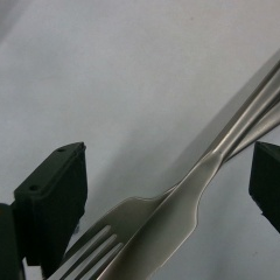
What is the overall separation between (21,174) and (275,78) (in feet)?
0.491

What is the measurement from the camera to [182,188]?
13.7 centimetres

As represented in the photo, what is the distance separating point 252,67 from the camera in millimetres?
142

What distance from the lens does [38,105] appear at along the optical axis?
0.138 meters

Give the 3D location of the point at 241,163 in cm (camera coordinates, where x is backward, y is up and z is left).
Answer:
(-14.1, -1.4, -5.8)

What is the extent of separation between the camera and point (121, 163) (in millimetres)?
139

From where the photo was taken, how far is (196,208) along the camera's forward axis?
0.450ft

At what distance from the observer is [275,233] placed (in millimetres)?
142

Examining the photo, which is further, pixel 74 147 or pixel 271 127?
pixel 271 127

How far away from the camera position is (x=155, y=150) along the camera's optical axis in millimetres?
140

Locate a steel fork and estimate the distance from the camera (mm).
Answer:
(95, 245), 138 mm

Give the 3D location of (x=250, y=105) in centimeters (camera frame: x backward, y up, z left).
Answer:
(-14.0, 1.9, -6.2)

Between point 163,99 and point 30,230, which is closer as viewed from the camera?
point 30,230

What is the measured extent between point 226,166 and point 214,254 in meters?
0.050

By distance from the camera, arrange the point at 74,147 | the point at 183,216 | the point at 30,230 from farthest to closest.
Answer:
the point at 183,216
the point at 74,147
the point at 30,230

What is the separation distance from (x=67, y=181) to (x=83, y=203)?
2.0 cm

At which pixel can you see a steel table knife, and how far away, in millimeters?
(228, 140), 140 millimeters

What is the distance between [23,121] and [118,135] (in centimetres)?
5.1

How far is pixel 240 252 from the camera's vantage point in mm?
141
